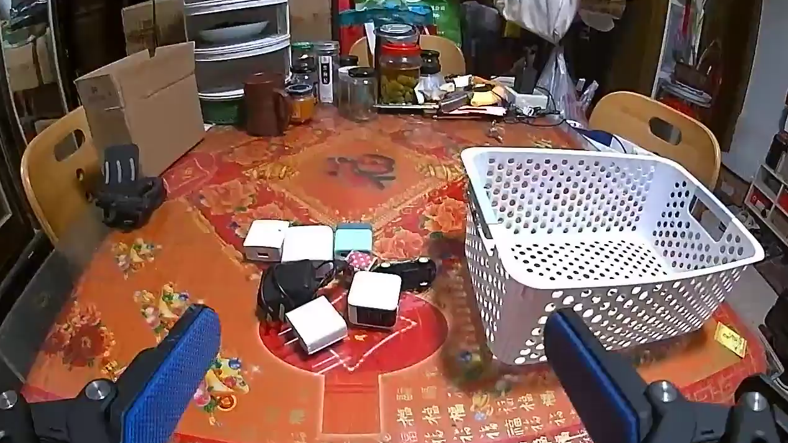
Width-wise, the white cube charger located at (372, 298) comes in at 4.8 centimeters.
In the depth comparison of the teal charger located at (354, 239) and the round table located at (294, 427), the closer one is the round table.
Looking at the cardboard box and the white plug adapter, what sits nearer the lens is the white plug adapter.
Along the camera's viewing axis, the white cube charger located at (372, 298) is 34.5 centimeters out.
